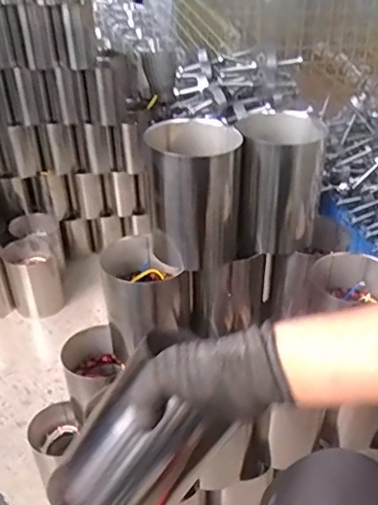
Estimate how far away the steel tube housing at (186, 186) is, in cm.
75.3
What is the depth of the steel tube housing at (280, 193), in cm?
79.8
